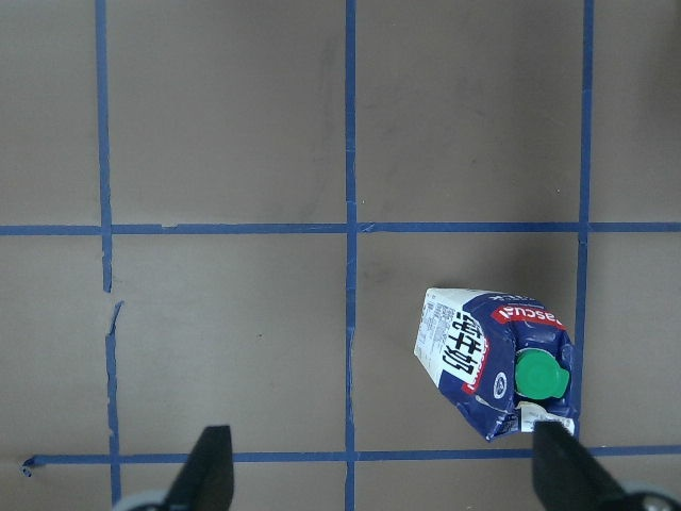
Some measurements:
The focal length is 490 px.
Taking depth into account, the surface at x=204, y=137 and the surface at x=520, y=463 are 469 mm apart.
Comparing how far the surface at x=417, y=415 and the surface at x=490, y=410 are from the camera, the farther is the surface at x=417, y=415.
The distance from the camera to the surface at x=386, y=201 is 496 mm.
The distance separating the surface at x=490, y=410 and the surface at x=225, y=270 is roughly 291 mm.
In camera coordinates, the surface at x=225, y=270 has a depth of 497 mm.
